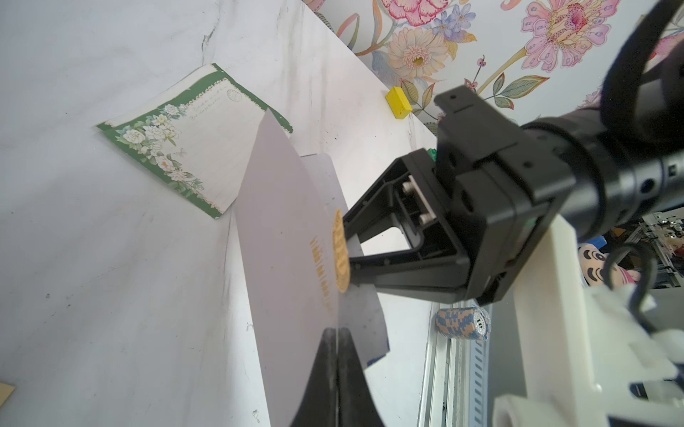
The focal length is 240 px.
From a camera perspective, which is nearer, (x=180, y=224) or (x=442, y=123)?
(x=442, y=123)

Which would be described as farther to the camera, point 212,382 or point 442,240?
point 212,382

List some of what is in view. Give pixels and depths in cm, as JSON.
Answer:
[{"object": "bench", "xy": [92, 295], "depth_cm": 18.4}, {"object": "letter paper", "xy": [185, 148], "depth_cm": 26.2}, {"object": "gold seal", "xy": [341, 255], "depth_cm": 10.7}]

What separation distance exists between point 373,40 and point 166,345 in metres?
0.668

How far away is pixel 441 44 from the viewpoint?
54.6cm

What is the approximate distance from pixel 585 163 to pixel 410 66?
0.594 metres

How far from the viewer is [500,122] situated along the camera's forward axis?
92mm

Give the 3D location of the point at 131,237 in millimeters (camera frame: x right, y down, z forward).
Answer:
(-182, 25, 211)

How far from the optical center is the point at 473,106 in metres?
0.101

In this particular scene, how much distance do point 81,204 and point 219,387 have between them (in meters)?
0.186

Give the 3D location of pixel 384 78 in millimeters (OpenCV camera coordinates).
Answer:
(120, -323, 638)

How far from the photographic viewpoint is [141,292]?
0.657 ft

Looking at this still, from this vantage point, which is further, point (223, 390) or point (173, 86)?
point (173, 86)

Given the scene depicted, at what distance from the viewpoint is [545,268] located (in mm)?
93

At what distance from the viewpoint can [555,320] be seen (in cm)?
9.0

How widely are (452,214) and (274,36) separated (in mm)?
464

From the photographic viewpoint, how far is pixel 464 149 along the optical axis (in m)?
0.092

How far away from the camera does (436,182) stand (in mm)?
119
